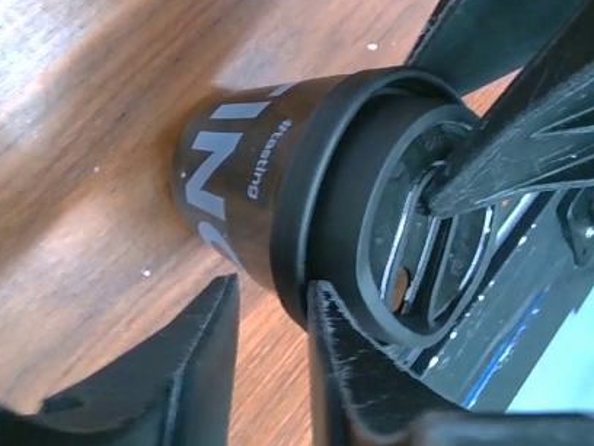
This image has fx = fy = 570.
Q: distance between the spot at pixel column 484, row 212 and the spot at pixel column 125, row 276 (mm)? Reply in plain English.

The segment joining the spot at pixel column 484, row 212 and the spot at pixel column 125, row 276 has a length of 135 mm.

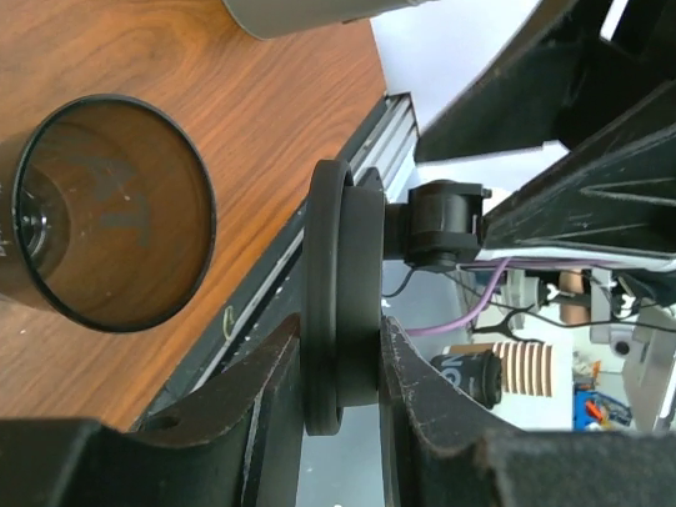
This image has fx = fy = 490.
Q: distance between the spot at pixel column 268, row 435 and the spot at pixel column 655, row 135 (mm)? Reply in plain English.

The segment joining the spot at pixel column 268, row 435 and the spot at pixel column 655, row 135 has a length of 139 mm.

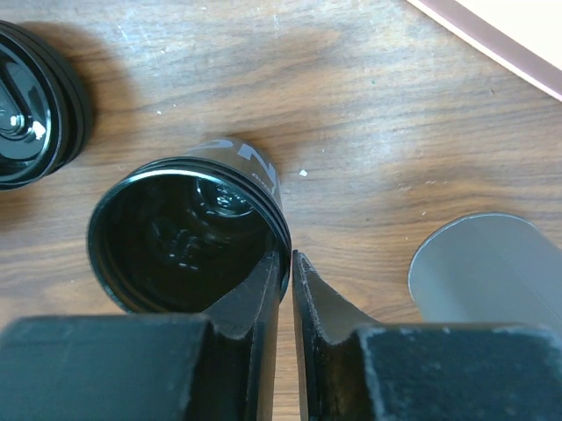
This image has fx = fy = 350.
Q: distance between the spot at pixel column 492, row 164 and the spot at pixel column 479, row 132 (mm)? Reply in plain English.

The segment joining the spot at pixel column 492, row 164 and the spot at pixel column 479, row 132 has a length of 25 mm.

